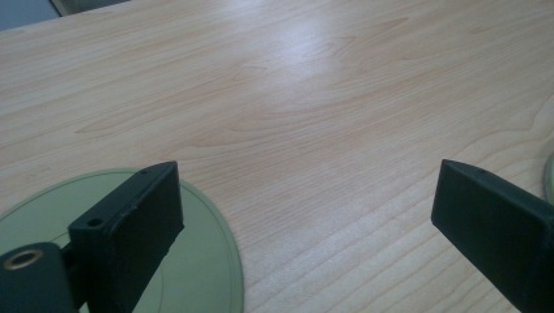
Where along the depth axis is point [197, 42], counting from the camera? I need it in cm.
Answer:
Its depth is about 27.4 cm.
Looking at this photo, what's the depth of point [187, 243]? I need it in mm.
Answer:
About 156 mm from the camera.
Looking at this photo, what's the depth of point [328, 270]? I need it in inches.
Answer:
Around 6.0 in.
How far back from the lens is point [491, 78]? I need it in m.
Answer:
I'd estimate 0.242 m.
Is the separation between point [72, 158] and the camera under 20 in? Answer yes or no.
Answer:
yes
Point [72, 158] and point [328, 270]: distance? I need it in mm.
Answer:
About 185 mm, straight-line.
